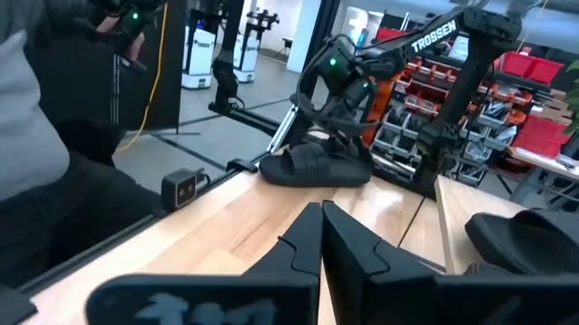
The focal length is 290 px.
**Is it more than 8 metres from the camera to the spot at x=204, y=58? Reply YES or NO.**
NO

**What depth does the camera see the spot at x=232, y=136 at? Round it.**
2.6 metres

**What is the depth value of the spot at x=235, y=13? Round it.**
0.7 metres

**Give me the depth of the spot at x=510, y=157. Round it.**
2.0 metres

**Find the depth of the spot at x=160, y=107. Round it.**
2.2 metres

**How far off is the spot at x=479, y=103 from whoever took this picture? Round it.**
1.8 metres

